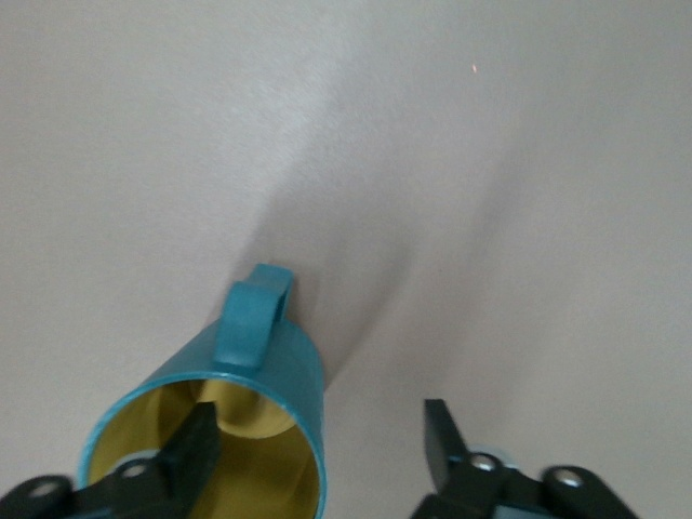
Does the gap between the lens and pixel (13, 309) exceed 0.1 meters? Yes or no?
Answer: Yes
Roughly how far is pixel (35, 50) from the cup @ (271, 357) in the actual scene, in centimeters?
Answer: 19.0 centimeters
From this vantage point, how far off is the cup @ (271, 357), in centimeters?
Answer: 16.8 centimeters
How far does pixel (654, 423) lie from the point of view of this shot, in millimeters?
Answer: 242 millimeters
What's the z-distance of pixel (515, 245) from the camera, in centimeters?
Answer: 22.4 centimeters
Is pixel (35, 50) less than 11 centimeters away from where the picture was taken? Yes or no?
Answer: No
